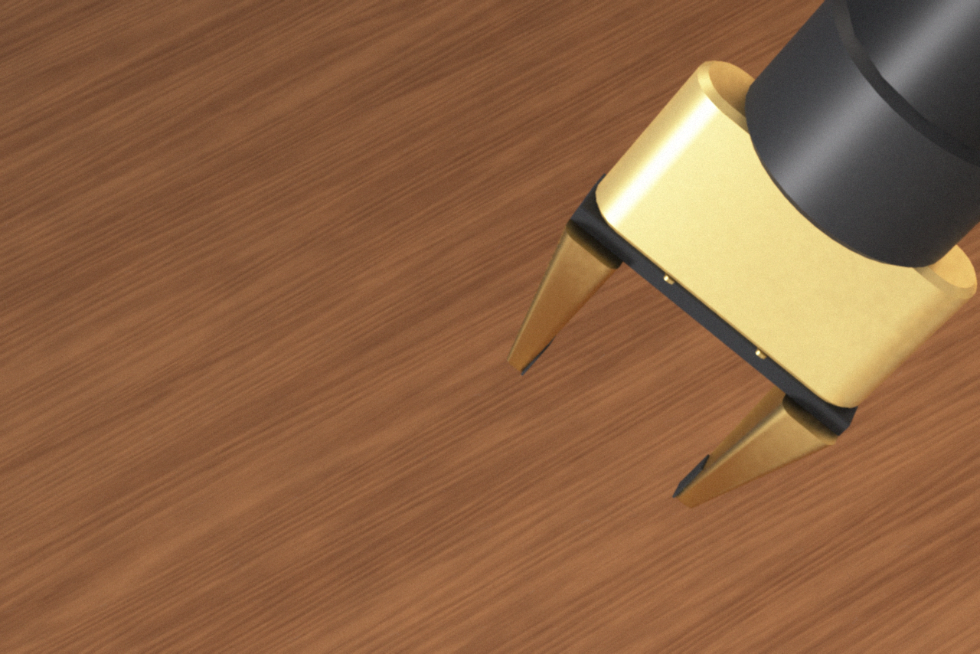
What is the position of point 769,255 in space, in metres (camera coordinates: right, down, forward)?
(0.078, -0.020, 0.641)

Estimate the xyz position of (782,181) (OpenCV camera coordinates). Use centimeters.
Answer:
(7.7, -3.8, 60.5)

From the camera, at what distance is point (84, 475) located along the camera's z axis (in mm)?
2003

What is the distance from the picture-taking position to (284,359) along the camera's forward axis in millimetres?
2057

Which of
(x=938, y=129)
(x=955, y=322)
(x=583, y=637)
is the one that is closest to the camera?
(x=938, y=129)

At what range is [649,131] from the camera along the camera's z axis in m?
0.644

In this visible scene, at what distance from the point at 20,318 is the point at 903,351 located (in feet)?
5.310

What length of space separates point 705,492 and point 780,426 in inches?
1.73

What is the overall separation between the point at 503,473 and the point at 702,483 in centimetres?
122.1

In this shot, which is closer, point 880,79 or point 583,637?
point 880,79

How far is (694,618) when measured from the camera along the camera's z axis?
1.770m

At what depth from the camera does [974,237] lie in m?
1.999

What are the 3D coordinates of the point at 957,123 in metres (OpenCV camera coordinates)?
(0.118, -0.051, 0.581)

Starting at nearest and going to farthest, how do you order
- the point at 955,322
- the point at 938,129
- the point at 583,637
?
the point at 938,129, the point at 583,637, the point at 955,322

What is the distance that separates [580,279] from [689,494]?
0.082 meters

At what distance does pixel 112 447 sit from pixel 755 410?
139.7 cm

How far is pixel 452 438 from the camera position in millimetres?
1950

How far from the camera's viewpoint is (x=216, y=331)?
2.100 meters

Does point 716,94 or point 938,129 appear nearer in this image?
point 938,129

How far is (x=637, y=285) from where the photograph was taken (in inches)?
80.21

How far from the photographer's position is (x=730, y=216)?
639mm

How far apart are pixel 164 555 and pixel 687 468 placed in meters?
0.440

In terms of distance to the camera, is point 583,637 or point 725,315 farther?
point 583,637
